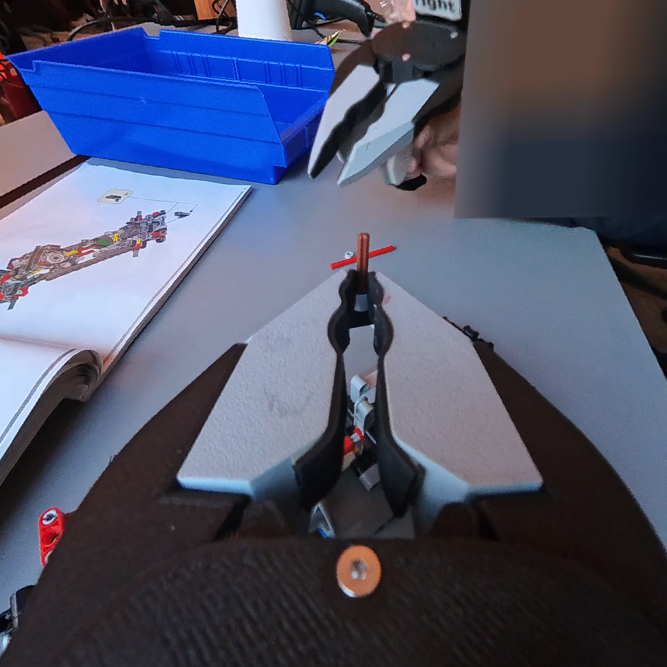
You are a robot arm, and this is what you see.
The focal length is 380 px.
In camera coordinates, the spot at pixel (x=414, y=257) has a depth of 0.327 meters.
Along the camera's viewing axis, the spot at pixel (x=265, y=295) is 0.297 meters out.
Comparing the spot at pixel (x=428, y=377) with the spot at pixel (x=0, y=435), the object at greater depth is the spot at pixel (x=0, y=435).
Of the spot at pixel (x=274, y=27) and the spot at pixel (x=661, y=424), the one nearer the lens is the spot at pixel (x=661, y=424).
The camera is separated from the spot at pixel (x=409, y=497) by 0.077 meters.
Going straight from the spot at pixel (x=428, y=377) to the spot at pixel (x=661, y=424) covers 0.224 meters.
